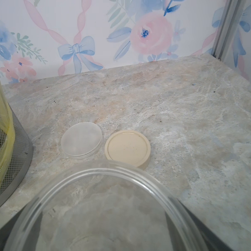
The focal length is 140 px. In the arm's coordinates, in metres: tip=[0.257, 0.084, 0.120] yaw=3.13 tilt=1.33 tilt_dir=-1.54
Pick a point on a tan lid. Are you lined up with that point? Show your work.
Tan lid: at (127, 148)
Going straight down, the gripper lands at: (123, 246)
Offset right in the image: about 0.018 m
Offset up in the image: about 0.124 m
Image right, in the arm's axes = (cos(yaw), sin(yaw)) = (cos(3.13), sin(3.13)) = (-1.000, 0.012)
Image up, in the arm's axes = (-sin(yaw), cos(yaw)) = (-0.012, -1.000)
Move = offset right * image right + offset up * image up = 0.018 * (-1.000, 0.012) + 0.124 * (-0.012, -1.000) = (-0.019, -0.124) m
New position = tip + move = (0.257, 0.084) + (-0.019, -0.124) = (0.238, -0.040) m
Length of the move = sqrt((-0.019)^2 + (-0.124)^2) = 0.125 m
Lined up (within 0.02 m)? 0.125 >= 0.02, so no
